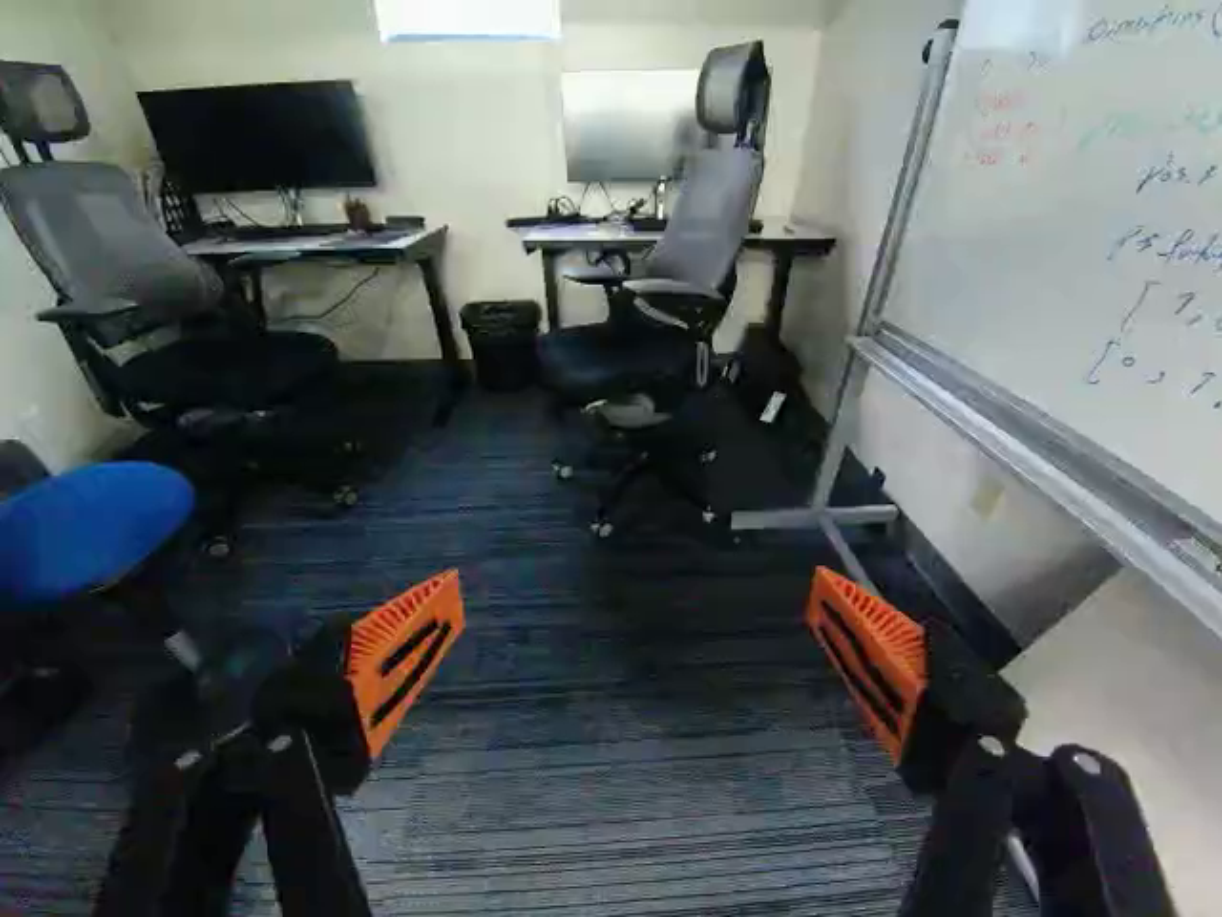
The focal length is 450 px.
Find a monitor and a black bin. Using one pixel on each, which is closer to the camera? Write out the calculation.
Monitor: at (277, 134), depth ≈ 175.8 cm
Black bin: at (503, 329), depth ≈ 220.6 cm
Depths: 175.8 < 220.6
Answer: monitor
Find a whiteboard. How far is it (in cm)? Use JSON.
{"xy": [1058, 268], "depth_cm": 63.1}
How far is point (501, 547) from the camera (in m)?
1.450
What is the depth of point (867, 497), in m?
1.575
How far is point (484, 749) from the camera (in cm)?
96.2
